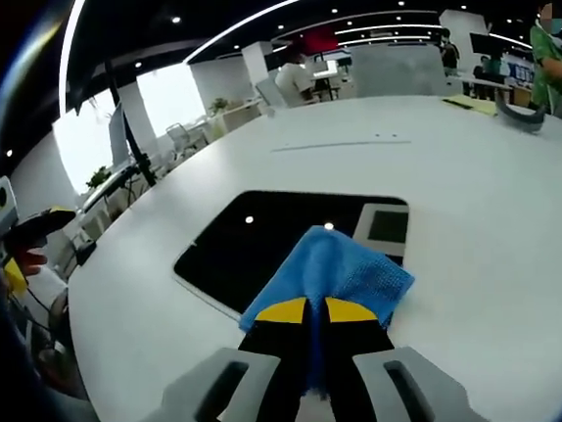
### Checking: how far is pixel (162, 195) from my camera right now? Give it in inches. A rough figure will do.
I'd say 19 in.

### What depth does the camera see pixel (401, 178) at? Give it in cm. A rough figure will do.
Approximately 22 cm.

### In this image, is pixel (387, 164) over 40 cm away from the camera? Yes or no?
No

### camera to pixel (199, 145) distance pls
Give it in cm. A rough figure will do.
385 cm, roughly.

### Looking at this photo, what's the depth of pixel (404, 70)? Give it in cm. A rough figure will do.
I'd say 64 cm.

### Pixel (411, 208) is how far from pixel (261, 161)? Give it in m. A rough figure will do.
0.31 m or so.

